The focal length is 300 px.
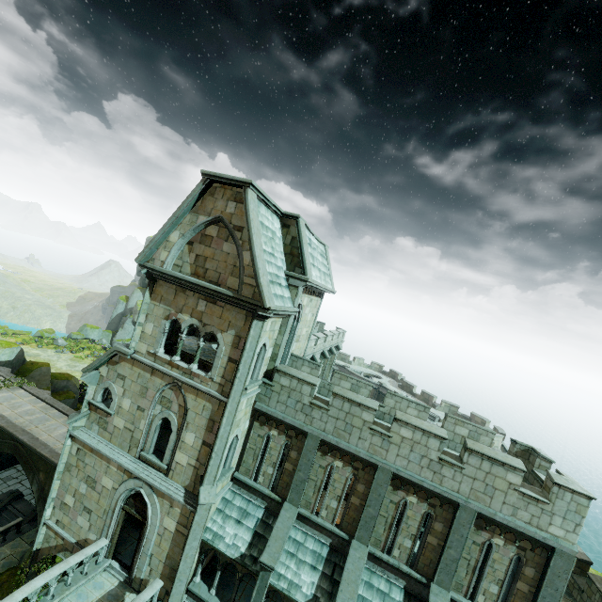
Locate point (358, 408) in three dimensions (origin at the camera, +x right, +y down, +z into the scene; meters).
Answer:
(2.49, 4.64, 12.96)

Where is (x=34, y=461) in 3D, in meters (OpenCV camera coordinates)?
(-16.29, 9.80, 18.39)

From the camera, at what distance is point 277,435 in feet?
46.6

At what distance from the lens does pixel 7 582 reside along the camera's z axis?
1475cm

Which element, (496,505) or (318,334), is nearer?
(496,505)

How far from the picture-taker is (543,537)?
1078 cm

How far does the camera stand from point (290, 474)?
45.6ft

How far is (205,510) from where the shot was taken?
12.1m

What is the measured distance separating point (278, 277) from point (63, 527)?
612 inches

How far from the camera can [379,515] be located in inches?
499

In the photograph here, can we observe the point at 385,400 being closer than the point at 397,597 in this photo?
No

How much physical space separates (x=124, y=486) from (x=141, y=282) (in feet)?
173

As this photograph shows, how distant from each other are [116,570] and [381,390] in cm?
3748

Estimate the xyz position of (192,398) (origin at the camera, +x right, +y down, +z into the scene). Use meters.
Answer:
(-4.62, 4.14, 12.79)

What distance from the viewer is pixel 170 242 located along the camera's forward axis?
43.2 feet

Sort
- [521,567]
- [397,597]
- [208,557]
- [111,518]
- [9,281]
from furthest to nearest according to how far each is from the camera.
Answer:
[9,281], [208,557], [111,518], [397,597], [521,567]

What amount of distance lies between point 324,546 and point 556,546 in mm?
8601

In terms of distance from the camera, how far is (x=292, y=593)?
12094 millimetres

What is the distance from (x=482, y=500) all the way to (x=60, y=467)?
1854cm

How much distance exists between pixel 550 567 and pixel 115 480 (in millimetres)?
17447

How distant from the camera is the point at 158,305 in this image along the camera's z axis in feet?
44.6

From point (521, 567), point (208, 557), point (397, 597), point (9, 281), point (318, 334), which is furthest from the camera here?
point (9, 281)

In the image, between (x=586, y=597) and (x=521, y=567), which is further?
(x=586, y=597)
